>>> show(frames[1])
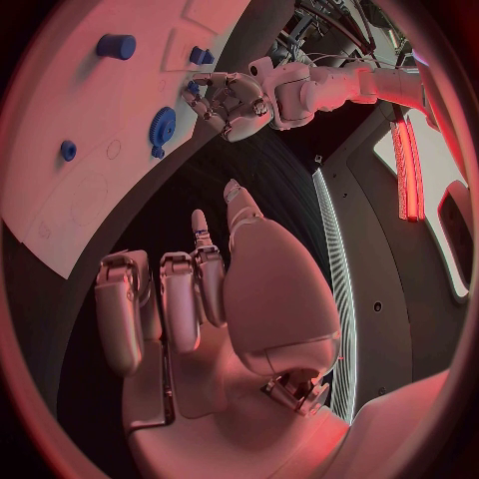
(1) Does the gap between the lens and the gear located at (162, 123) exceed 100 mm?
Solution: yes
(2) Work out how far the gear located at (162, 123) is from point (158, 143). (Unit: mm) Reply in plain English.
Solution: 29 mm or so.
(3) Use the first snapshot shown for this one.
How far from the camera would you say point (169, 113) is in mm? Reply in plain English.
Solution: Around 168 mm.
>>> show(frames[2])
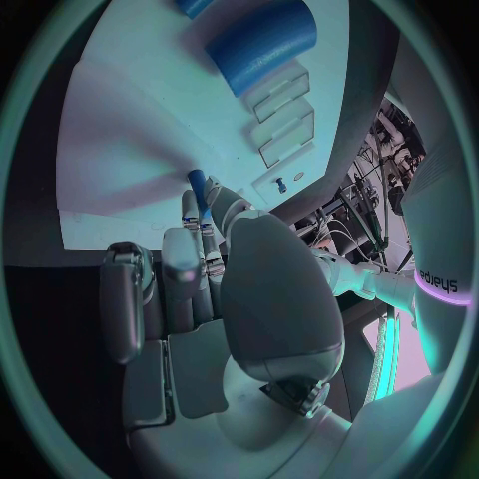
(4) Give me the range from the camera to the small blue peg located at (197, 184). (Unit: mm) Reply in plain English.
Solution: Somewhere near 130 mm.
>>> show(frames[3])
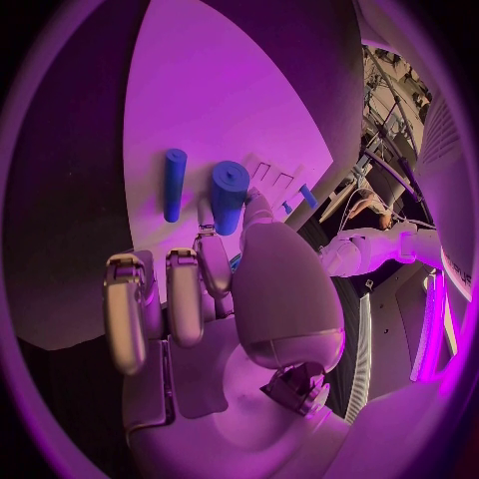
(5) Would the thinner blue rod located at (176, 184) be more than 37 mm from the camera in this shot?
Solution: yes
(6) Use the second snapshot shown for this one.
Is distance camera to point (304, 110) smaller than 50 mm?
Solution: no
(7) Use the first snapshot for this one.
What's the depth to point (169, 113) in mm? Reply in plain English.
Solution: The depth is 170 mm.
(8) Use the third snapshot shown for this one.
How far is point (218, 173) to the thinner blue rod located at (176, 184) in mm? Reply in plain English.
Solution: About 36 mm, straight-line.
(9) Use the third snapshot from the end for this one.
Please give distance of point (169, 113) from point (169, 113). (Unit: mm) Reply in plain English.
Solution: 2 mm or so.
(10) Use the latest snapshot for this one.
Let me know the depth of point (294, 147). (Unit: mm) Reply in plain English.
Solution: Roughly 154 mm from the viewpoint.
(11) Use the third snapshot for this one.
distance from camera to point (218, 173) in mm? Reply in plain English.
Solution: It's roughly 105 mm from the lens.
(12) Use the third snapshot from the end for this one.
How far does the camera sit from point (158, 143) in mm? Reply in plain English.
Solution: It's 187 mm away.
